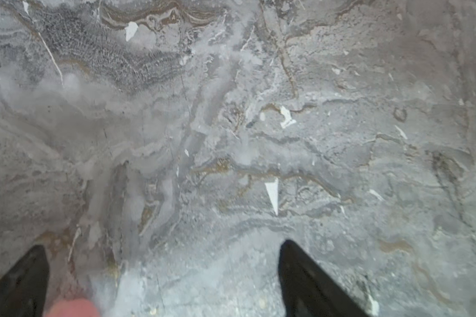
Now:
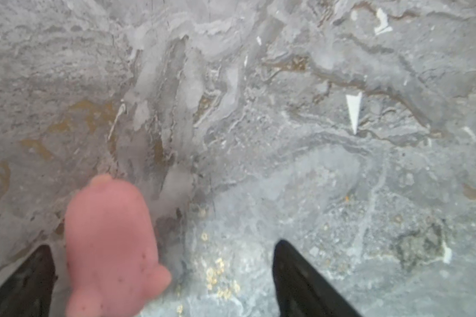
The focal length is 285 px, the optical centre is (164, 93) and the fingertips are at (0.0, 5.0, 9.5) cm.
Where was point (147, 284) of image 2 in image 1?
out of view
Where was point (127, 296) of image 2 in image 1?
out of view
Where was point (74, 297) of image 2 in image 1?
out of view
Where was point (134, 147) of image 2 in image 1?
[90, 264]
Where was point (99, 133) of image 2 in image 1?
[60, 257]
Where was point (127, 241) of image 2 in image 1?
out of view
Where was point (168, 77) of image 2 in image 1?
[115, 198]
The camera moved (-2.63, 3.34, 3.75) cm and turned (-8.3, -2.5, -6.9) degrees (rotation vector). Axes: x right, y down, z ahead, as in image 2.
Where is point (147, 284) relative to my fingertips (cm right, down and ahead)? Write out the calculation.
Same point in image 1: out of view, so can't triangulate
Depth by eye ≈ 9.3 cm
Right of the camera ≈ -0.5 cm
Down from the camera ≈ 5.8 cm
From the fingertips = (right, down, depth) - fingertips = (-0.5, 5.8, 9.3) - (0.0, 5.0, 9.5) = (-0.5, 0.8, -0.2) cm
Between the fingers? yes
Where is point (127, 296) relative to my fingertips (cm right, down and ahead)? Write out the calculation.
Same point in image 1: out of view, so can't triangulate
Depth by eye ≈ 9.2 cm
Right of the camera ≈ -1.2 cm
Down from the camera ≈ 6.1 cm
From the fingertips = (right, down, depth) - fingertips = (-1.2, 6.1, 9.2) - (0.0, 5.0, 9.5) = (-1.2, 1.1, -0.3) cm
Between the fingers? yes
